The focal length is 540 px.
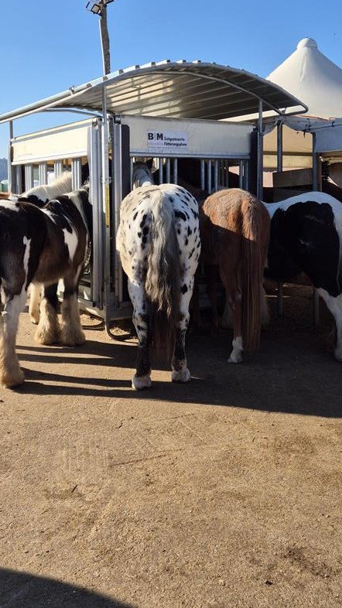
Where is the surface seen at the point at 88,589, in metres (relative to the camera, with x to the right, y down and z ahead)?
(-0.34, 1.15, 2.32)

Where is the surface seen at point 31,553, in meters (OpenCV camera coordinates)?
(-0.63, 1.11, 2.54)

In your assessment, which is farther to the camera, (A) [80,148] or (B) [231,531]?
(A) [80,148]

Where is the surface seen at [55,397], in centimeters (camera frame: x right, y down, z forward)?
(-94, 74, 444)

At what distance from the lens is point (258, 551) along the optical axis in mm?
2551

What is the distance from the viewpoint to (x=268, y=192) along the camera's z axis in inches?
310

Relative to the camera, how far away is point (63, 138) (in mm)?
6502

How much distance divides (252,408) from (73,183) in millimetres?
3689

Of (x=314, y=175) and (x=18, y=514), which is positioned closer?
(x=18, y=514)

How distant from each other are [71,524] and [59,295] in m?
4.22

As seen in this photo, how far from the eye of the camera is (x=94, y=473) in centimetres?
324

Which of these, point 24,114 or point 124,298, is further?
point 24,114

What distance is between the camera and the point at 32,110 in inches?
270

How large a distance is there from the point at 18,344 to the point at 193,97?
13.6 feet

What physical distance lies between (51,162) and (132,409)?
452 centimetres

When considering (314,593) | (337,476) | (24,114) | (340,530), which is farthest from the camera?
(24,114)

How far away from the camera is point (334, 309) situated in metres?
5.28

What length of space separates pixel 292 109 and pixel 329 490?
6.44 m

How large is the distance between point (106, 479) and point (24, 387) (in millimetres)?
1729

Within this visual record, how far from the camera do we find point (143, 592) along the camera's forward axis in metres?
2.29

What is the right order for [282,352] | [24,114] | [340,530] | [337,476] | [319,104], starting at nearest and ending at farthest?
[340,530], [337,476], [282,352], [24,114], [319,104]

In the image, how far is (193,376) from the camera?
4894 millimetres

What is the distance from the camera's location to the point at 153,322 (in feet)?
14.8
